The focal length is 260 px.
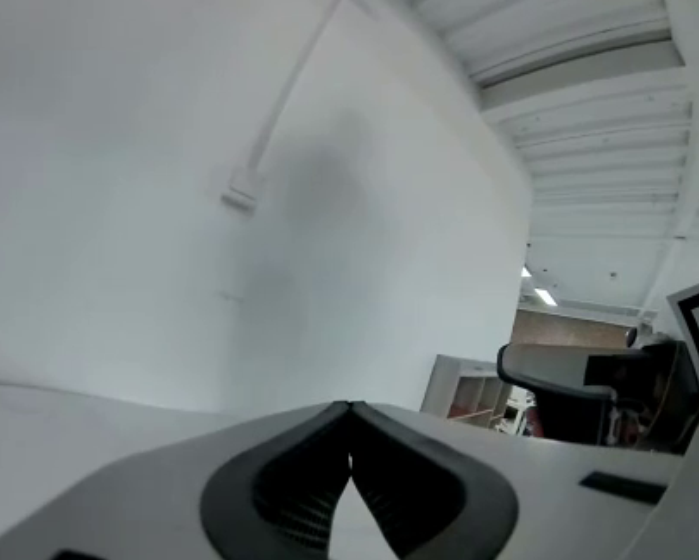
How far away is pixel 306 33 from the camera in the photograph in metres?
0.659

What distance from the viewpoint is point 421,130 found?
1015mm

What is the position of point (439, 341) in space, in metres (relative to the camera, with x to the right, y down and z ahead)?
(0.441, 0.304, 1.231)

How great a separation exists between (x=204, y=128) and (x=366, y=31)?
77.9 cm

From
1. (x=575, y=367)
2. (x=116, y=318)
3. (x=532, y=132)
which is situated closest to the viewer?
(x=575, y=367)

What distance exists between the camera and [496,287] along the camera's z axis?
1588 mm

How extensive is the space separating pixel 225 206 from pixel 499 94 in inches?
65.74

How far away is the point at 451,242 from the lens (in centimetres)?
120.9

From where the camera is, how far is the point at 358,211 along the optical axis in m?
0.858

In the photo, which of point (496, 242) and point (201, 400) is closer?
point (201, 400)

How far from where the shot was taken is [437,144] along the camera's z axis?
108.6cm

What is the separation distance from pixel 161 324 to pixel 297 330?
375mm

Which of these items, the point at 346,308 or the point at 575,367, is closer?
the point at 575,367

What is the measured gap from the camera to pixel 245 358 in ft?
2.245

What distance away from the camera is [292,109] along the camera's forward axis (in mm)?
678

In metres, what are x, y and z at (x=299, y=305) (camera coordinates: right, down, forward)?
(-0.149, 0.075, 0.765)

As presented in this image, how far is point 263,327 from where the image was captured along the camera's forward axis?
0.707 m

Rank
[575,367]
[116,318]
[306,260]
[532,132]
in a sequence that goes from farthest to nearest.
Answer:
[532,132] → [306,260] → [116,318] → [575,367]

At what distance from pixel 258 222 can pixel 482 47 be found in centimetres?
154.9

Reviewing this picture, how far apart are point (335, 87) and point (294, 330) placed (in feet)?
2.651

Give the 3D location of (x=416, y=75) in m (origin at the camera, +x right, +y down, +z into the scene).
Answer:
(0.306, -0.926, 0.973)

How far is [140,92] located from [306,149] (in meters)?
0.477
